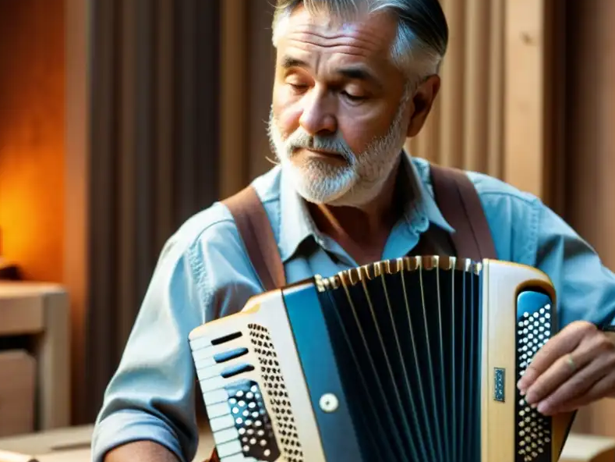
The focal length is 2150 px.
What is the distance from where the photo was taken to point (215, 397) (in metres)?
2.67

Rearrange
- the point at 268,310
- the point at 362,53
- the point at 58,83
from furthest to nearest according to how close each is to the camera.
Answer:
the point at 58,83
the point at 362,53
the point at 268,310

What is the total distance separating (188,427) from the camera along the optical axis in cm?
314

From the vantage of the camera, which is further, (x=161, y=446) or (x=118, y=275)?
(x=118, y=275)

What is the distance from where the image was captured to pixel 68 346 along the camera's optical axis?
15.5 ft

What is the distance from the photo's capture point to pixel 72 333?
4942mm

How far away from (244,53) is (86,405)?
3.29ft

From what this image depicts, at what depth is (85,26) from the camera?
16.0 ft

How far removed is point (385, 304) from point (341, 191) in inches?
18.8

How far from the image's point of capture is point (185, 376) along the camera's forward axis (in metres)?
3.12

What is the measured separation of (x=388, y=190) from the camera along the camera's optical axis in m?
3.57

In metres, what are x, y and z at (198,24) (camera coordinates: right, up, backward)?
(-0.27, 0.51, -5.36)

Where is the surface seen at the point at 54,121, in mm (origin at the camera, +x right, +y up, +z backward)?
(-587, 254, -4996)

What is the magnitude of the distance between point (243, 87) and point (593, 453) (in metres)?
1.64

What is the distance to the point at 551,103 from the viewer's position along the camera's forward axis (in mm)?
4523

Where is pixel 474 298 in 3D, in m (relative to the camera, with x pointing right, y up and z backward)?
(0.22, -0.09, -2.88)

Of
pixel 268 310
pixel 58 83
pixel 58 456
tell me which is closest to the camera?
pixel 268 310

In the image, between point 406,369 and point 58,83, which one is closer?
point 406,369

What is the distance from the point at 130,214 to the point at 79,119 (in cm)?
32

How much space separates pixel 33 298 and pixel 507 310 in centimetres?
194

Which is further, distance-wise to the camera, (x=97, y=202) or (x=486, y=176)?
(x=97, y=202)

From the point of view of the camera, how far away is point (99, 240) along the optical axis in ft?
16.4

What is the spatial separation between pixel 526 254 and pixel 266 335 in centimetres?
100
